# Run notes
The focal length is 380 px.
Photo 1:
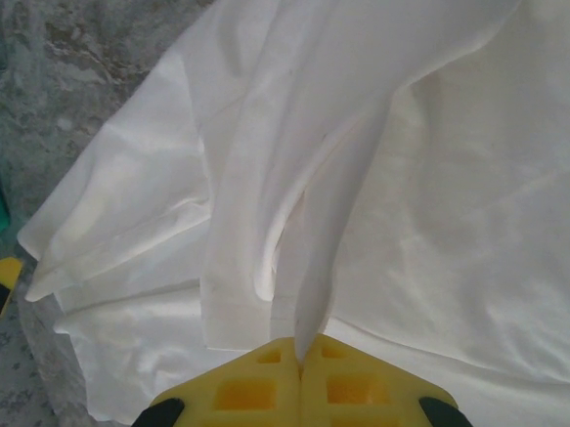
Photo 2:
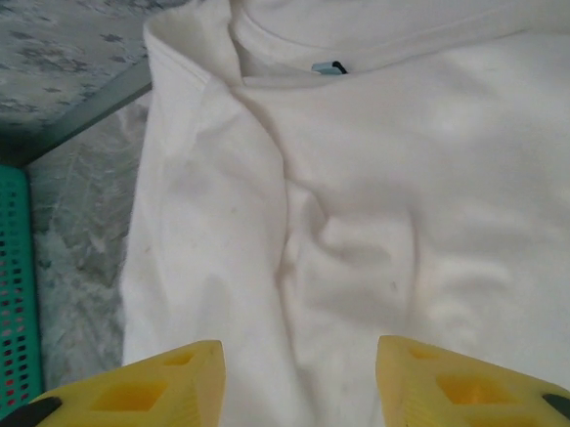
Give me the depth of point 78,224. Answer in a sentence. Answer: The distance from the camera to point 78,224 comes out to 0.361 metres.
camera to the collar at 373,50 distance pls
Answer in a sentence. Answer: The distance between the lens and the collar at 373,50 is 0.158 metres.
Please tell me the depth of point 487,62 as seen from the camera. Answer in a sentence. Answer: The distance between the lens and point 487,62 is 0.130 metres.
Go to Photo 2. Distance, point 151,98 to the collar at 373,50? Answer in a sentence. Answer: As the crow flies, point 151,98 to the collar at 373,50 is 0.175 metres.
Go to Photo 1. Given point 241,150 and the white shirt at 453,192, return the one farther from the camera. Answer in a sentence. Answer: Of point 241,150 and the white shirt at 453,192, the one sitting further away is point 241,150.
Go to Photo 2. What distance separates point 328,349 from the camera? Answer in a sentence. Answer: Measured from the camera, point 328,349 is 0.180 metres away.
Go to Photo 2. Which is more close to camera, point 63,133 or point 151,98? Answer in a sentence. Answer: In the depth comparison of point 63,133 and point 151,98, the closer one is point 151,98.
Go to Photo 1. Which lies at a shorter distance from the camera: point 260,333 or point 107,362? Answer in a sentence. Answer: From the camera's viewpoint, the closer of point 260,333 and point 107,362 is point 260,333.
